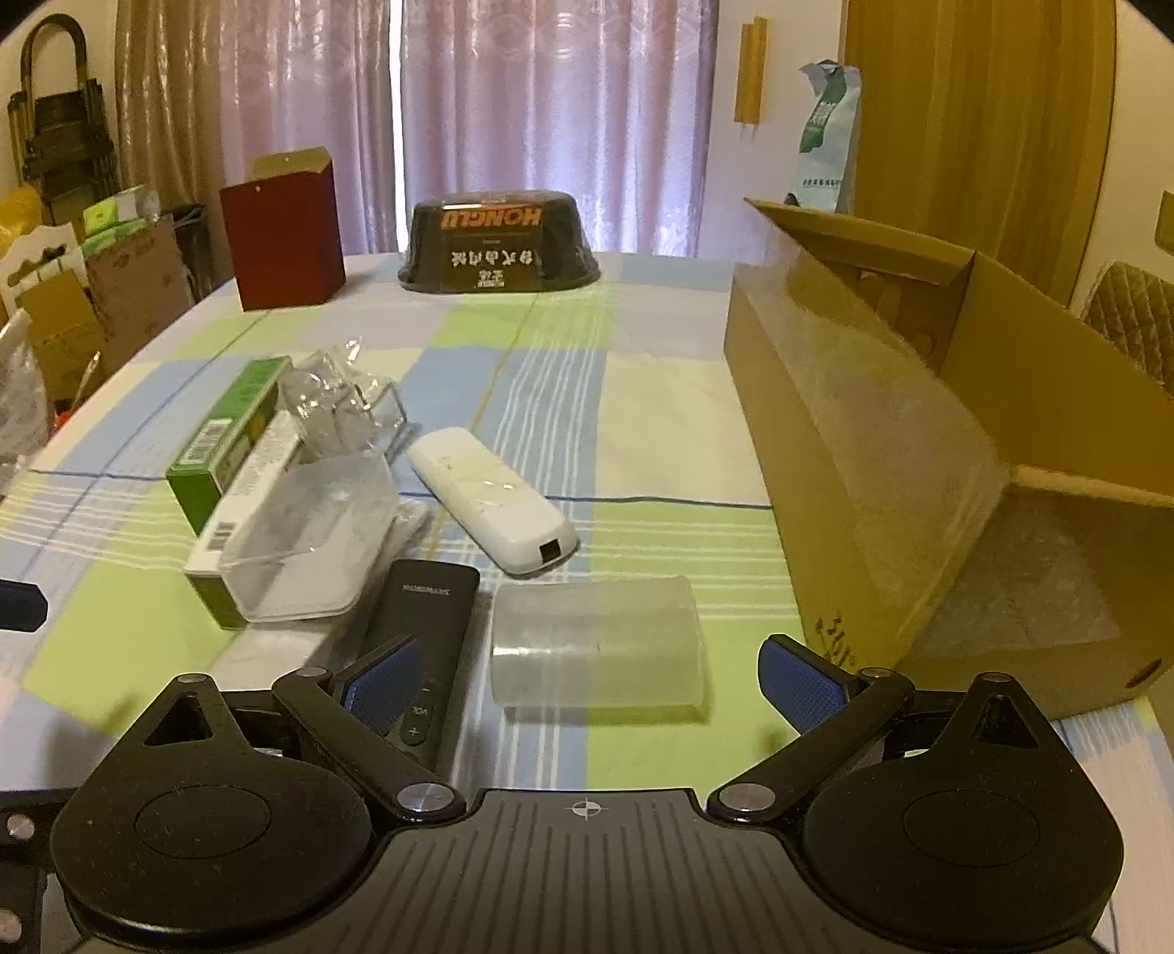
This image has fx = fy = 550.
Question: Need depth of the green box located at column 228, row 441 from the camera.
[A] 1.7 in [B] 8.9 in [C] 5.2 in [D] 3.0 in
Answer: B

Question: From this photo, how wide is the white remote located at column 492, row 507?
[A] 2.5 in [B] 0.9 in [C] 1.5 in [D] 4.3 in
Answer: C

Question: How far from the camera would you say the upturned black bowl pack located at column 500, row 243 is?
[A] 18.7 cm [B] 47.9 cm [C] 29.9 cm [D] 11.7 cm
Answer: B

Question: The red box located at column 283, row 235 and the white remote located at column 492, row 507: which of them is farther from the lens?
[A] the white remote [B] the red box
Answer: B

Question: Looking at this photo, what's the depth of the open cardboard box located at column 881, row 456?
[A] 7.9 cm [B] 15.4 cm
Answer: B

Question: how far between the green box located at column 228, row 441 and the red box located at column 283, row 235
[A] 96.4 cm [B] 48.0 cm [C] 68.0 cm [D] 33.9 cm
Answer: D

